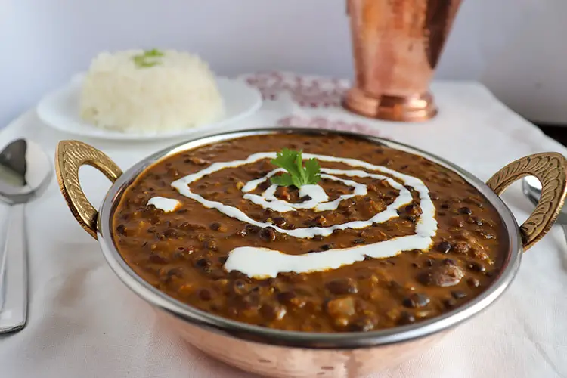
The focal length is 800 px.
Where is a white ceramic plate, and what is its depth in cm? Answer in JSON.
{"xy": [72, 122], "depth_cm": 55.6}
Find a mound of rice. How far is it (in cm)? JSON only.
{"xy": [150, 92], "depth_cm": 56.4}
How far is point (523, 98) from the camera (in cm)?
72.5
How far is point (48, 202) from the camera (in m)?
0.475
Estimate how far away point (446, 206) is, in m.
0.413
